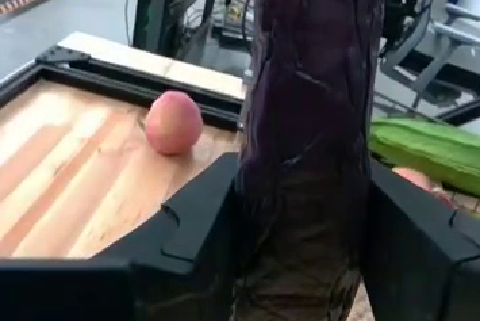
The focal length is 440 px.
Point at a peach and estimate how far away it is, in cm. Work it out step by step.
Location: (175, 122)
Opposite edges: (158, 152), (188, 97)
Apparent size = sqrt((188 - 158)**2 + (152 - 97)**2) = 63 px
Real size ~ 8.0 cm
Depth = focal length * real size / apparent size = 440 * 8.0 / 63 = 55.9 cm
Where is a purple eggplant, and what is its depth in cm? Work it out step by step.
Location: (308, 83)
Opposite edges: (249, 90), (372, 99)
Apparent size = sqrt((372 - 249)**2 + (99 - 90)**2) = 123 px
Real size ~ 2.4 cm
Depth = focal length * real size / apparent size = 440 * 2.4 / 123 = 8.6 cm
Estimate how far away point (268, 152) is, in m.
0.084
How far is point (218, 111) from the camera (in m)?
0.672
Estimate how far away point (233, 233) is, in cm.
8.6
